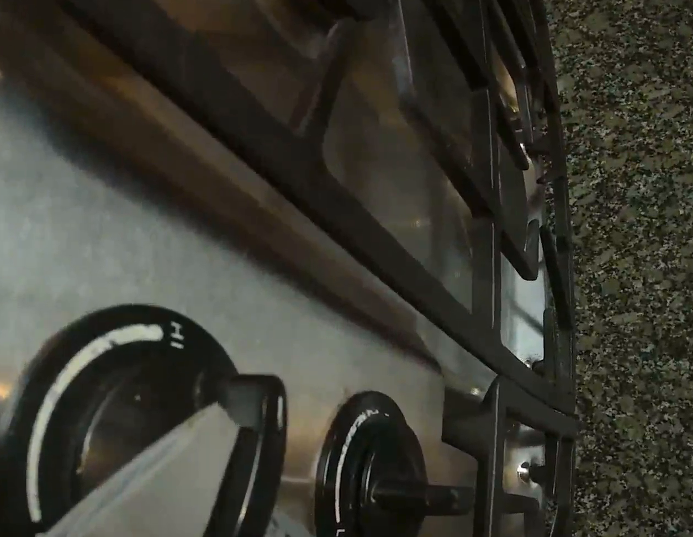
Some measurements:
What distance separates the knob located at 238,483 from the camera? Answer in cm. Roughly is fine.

approx. 9 centimetres

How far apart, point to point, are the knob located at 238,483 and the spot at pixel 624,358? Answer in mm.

approx. 499 millimetres

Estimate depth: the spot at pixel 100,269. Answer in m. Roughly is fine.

approx. 0.10 metres

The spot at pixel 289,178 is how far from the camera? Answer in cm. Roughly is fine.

approx. 12 centimetres

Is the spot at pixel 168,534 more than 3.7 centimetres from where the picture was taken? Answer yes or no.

yes

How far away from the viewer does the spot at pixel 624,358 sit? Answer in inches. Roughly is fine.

approx. 20 inches

